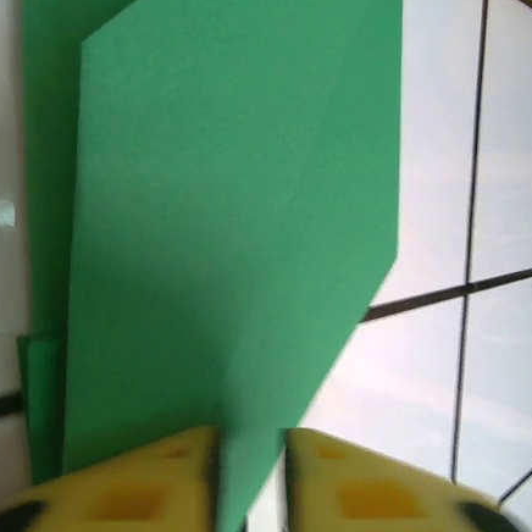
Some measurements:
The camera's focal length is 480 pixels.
The gap between the jaw tips and the green paper sheet at pixel (x=294, y=192) is about 5.2 cm.
